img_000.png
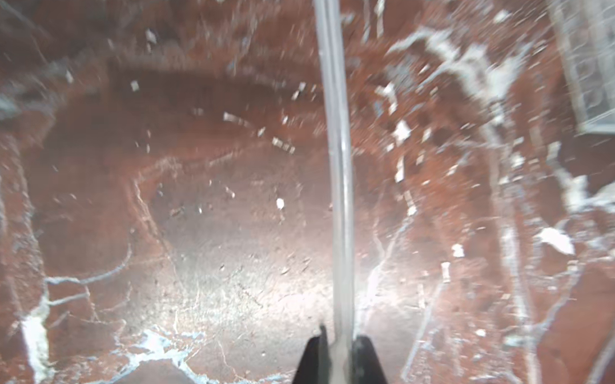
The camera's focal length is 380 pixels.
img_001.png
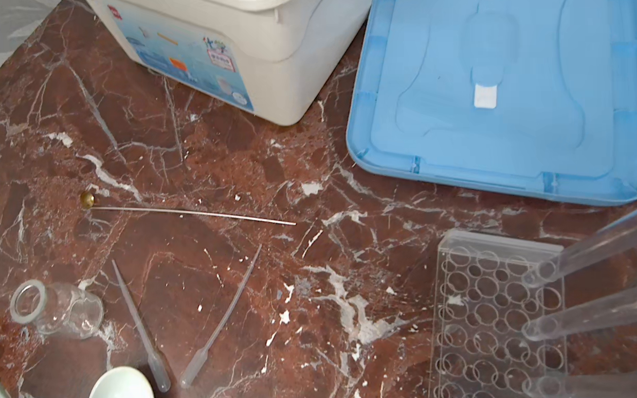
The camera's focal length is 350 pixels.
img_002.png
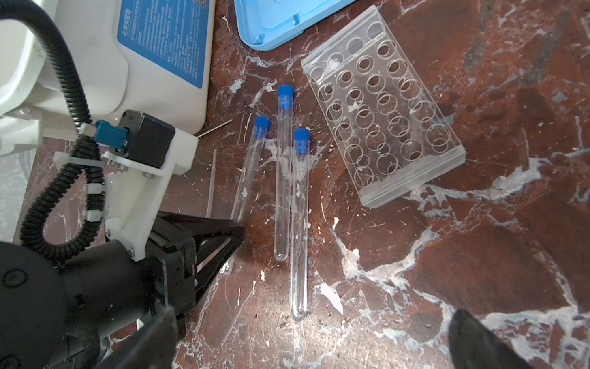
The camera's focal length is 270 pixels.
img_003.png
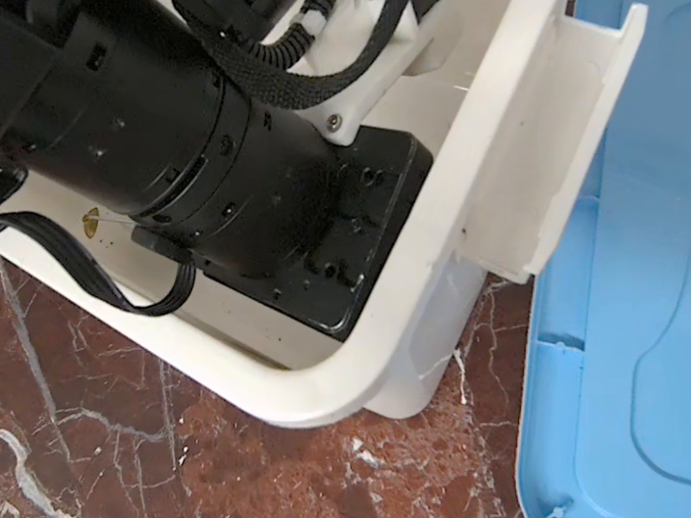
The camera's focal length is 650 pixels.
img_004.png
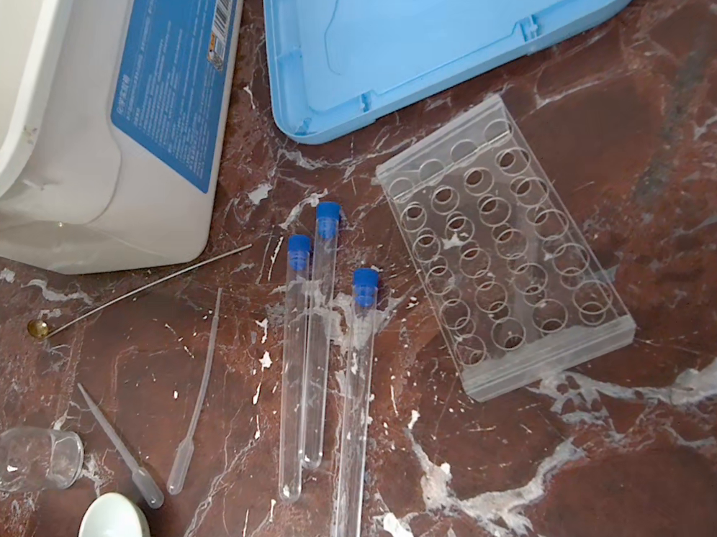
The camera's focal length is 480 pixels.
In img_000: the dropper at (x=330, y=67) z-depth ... 22 centimetres
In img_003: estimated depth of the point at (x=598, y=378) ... 33 centimetres
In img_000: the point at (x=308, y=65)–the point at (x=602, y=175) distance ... 21 centimetres
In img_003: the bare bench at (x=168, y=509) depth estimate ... 37 centimetres
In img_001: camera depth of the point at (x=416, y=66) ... 41 centimetres
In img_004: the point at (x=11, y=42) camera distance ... 42 centimetres
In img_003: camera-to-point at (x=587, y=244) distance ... 35 centimetres
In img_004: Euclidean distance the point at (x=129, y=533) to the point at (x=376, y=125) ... 32 centimetres
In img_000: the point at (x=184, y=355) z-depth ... 24 centimetres
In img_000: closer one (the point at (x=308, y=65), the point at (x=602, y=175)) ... the point at (x=308, y=65)
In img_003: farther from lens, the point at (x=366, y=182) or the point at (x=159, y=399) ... the point at (x=159, y=399)
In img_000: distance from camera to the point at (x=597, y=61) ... 23 centimetres
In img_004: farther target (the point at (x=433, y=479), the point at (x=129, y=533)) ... the point at (x=129, y=533)
